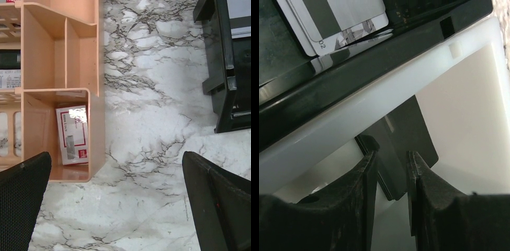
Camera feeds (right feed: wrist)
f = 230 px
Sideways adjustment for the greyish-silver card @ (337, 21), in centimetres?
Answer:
3.0 cm left, more or less.
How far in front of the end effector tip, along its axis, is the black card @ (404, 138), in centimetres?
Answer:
About 2.2 cm along the axis.
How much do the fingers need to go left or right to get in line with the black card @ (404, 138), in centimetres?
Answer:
0.8 cm right, approximately.
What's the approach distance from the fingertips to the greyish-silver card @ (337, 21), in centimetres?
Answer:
Still 4.7 cm.
